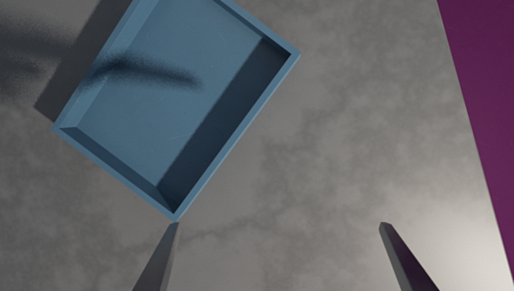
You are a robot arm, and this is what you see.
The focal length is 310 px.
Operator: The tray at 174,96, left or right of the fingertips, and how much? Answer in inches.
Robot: Left 3.0 inches.
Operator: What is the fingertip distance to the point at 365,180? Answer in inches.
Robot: About 5.0 inches.
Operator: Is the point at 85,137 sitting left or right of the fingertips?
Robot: Left.
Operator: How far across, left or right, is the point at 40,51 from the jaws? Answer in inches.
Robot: Left 7.5 inches.
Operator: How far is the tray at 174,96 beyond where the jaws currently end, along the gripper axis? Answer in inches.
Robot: About 5.0 inches.
